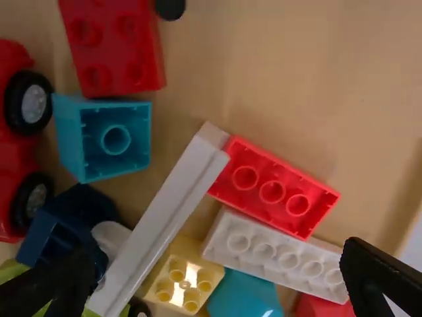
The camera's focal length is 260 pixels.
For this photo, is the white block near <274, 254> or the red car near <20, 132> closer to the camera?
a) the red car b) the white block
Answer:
a
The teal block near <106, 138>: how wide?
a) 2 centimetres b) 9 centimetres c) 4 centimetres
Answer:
c
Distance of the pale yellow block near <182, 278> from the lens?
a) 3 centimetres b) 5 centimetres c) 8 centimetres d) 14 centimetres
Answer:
d
